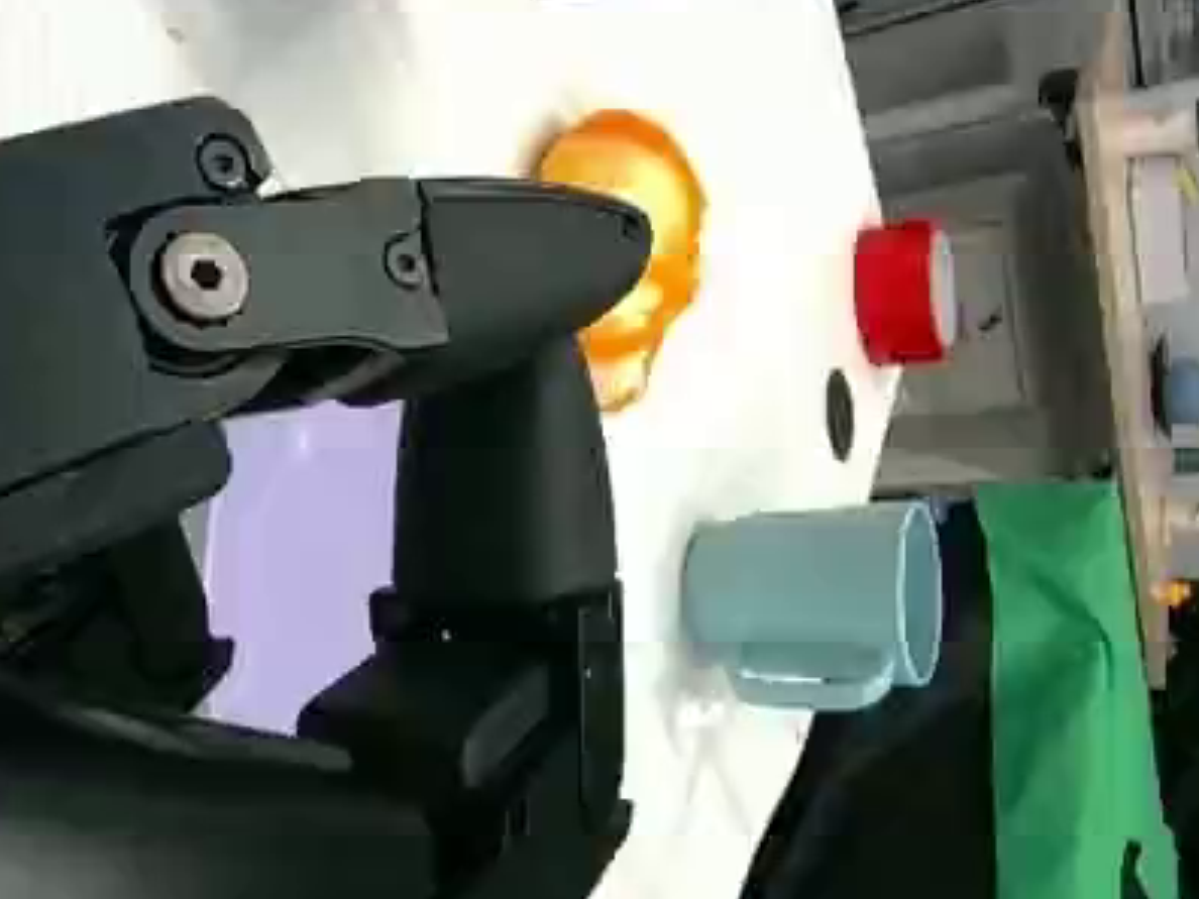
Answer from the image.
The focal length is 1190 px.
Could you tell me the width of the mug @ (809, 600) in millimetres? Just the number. 111
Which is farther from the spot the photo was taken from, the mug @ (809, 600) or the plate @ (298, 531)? mug
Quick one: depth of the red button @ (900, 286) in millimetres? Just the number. 760
